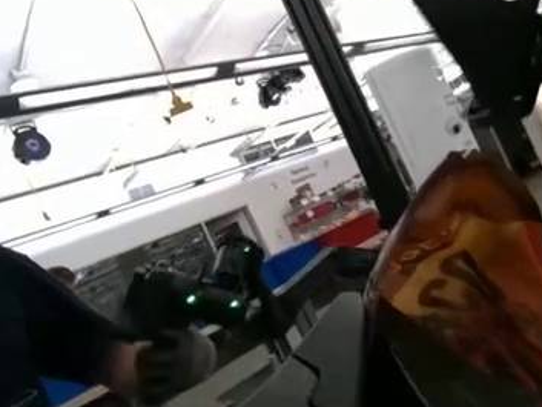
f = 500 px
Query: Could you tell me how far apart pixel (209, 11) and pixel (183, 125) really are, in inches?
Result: 53
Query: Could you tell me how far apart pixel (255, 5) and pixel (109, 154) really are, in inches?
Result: 71
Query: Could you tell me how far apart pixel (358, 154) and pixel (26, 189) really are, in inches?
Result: 161
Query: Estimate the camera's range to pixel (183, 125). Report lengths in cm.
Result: 458
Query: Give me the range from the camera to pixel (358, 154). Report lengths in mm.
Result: 601
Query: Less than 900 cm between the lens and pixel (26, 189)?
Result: Yes.
